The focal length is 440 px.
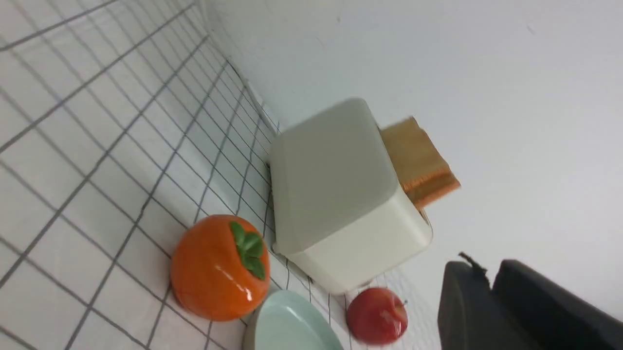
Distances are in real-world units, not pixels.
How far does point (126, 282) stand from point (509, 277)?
0.856 feet

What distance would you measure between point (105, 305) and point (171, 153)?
179 mm

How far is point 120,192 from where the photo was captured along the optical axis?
13.01 inches

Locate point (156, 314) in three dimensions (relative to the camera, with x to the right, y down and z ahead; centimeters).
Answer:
(-10.9, 9.3, 30.5)

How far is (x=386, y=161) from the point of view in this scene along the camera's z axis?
0.494 meters

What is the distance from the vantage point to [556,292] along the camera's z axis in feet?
0.319

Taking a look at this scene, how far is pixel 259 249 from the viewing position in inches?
14.07

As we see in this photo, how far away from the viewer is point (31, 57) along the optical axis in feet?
1.018

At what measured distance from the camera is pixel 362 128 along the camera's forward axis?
548 mm

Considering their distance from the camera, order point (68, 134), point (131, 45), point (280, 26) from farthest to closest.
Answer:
point (280, 26) > point (131, 45) > point (68, 134)

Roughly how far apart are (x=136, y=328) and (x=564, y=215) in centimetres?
89.7

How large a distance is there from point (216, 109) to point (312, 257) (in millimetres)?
238

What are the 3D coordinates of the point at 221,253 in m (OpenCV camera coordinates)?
(-0.067, 0.052, 0.314)

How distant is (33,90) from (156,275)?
15.3cm

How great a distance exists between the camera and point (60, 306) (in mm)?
245

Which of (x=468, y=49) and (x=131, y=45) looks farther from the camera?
(x=468, y=49)

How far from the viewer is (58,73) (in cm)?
32.8

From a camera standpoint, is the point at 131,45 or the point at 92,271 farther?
the point at 131,45

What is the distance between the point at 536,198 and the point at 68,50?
85.8 centimetres

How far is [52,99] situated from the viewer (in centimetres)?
31.1

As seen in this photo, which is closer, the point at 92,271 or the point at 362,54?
the point at 92,271

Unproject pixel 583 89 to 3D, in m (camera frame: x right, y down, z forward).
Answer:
(0.470, -0.160, 0.771)

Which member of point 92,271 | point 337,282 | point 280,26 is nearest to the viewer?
point 92,271
